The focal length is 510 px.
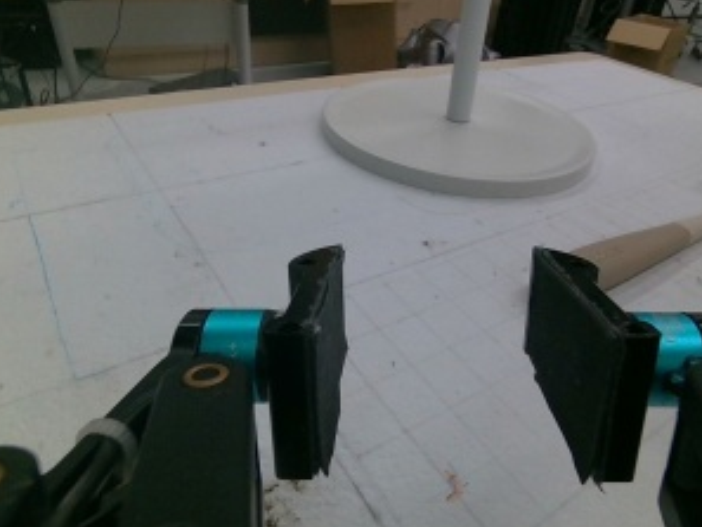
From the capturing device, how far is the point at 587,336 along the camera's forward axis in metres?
0.078

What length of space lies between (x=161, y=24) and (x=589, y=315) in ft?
6.838

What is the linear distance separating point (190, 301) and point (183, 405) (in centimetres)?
17.2

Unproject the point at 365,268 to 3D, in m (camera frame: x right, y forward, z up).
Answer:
(0.008, 0.254, -0.002)

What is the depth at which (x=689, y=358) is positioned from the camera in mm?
74

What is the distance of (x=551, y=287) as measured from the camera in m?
0.092

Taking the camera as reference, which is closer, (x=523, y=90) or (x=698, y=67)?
(x=523, y=90)

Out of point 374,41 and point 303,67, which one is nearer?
point 374,41

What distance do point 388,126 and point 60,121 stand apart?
0.769 ft

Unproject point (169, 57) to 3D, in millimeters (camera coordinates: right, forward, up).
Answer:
(-837, 2435, 953)

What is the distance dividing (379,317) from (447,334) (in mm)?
31

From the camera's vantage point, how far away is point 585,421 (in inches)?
3.09

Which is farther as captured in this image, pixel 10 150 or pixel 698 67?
pixel 698 67

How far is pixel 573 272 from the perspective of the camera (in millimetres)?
90

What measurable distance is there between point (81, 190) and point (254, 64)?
8.158 ft

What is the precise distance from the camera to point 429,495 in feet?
0.522

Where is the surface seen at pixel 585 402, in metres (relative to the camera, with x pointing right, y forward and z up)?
(0.037, 0.079, -0.022)

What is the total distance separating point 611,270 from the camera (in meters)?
0.244

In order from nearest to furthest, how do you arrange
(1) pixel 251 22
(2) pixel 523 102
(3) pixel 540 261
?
(3) pixel 540 261, (2) pixel 523 102, (1) pixel 251 22

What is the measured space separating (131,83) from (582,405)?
103.00 inches

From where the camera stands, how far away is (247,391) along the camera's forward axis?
0.066 m

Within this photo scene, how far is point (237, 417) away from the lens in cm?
6.1

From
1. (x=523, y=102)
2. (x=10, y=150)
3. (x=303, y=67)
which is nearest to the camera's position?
(x=10, y=150)
